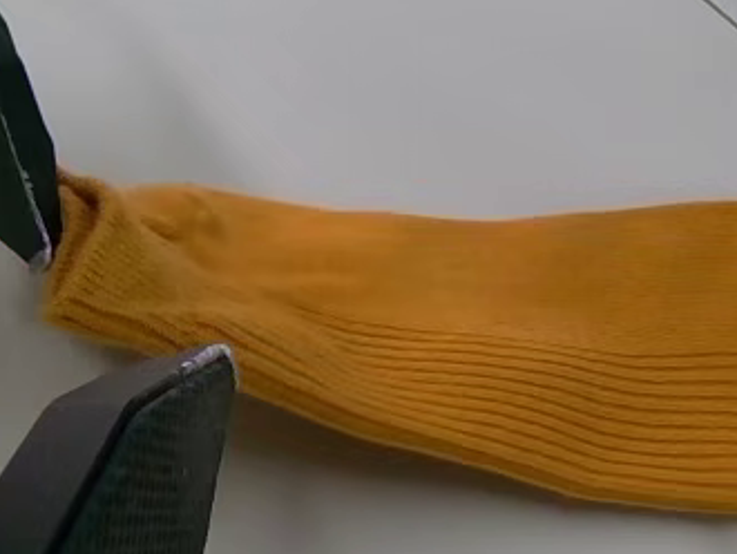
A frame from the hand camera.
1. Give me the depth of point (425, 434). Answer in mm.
155 mm or so.
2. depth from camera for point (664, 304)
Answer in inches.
7.3 in.
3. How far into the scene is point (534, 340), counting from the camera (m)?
It's about 0.172 m away.
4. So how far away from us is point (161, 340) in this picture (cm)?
Roughly 14.9 cm.
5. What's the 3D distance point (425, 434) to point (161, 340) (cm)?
I'd say 4.8 cm.
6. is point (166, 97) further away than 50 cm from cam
No.
